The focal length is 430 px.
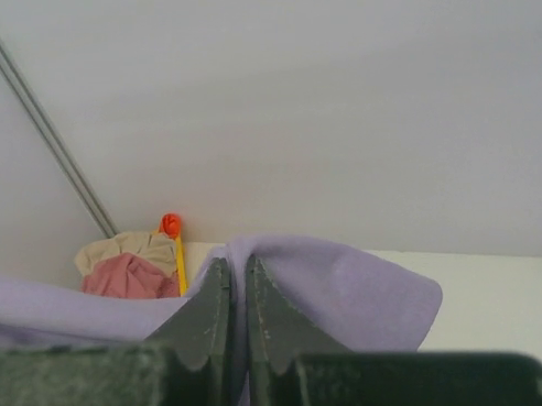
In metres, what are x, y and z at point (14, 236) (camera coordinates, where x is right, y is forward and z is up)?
(-0.564, 0.905, -0.072)

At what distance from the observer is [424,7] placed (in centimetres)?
59.8

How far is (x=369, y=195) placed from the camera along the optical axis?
2.689 feet

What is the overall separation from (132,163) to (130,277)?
0.28 meters

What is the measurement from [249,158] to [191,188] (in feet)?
0.60

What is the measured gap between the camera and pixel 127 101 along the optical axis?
865mm

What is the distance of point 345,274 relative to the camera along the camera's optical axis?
16.5 centimetres

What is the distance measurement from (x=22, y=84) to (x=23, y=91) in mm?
17

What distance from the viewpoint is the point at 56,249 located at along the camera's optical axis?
1.00 meters

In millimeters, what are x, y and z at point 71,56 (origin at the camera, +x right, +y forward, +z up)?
(-400, 838, 293)

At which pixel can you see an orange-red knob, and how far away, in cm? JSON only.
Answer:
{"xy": [171, 223], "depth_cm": 102.0}

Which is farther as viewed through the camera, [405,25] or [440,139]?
[440,139]

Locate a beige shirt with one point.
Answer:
(122,248)

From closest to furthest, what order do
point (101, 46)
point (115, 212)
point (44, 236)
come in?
1. point (101, 46)
2. point (44, 236)
3. point (115, 212)

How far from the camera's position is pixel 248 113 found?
794 mm

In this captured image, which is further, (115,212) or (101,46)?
(115,212)

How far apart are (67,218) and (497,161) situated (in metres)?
0.93

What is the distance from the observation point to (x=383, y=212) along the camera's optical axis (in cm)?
83.3

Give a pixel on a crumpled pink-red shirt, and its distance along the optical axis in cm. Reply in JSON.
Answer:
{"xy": [127, 276], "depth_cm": 84.2}

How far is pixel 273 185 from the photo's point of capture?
88.0 cm
